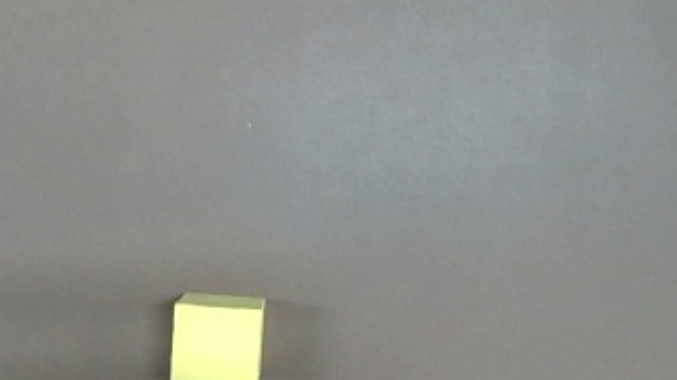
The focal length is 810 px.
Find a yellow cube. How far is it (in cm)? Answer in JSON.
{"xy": [214, 327], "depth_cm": 58.0}
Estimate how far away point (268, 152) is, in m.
0.634
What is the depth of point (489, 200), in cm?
63.3
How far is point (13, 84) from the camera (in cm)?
63.6
